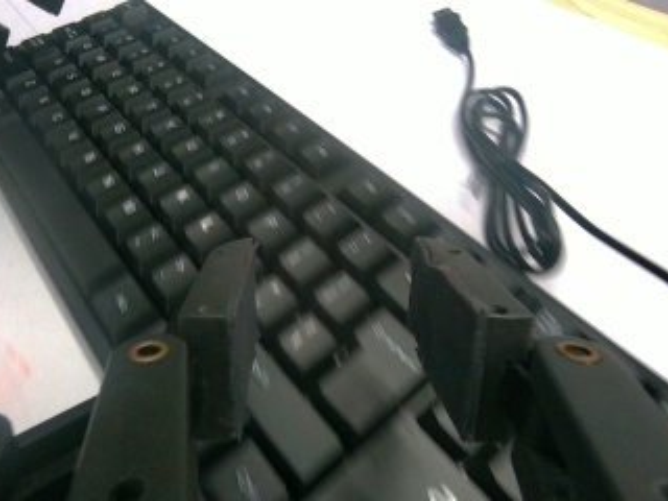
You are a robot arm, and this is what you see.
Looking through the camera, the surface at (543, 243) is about 173 millimeters away.
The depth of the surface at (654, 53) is 298 millimeters.
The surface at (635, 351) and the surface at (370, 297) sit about 98 millimeters from each other.
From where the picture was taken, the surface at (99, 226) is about 170 millimeters away.
